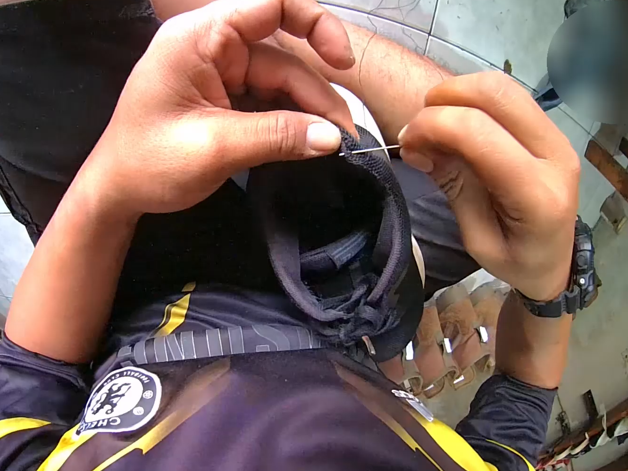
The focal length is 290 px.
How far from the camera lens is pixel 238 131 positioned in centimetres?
10.5

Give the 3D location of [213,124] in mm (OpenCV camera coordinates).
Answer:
(-37, -42, 100)

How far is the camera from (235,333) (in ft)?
0.674

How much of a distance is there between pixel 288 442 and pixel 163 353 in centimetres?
12.0

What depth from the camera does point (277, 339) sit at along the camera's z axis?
21.6cm

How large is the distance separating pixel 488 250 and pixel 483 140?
0.195 ft

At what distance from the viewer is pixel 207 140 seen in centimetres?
9.5

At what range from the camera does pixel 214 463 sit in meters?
0.103

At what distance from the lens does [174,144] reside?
94 mm

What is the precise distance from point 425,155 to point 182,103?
0.109 m

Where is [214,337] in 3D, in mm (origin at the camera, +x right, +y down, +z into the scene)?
(-73, 77, 199)

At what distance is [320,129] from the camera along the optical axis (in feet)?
0.414

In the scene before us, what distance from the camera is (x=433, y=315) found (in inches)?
26.60

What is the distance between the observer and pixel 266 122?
0.113 metres

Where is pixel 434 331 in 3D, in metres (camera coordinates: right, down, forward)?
(0.301, 0.231, 0.646)
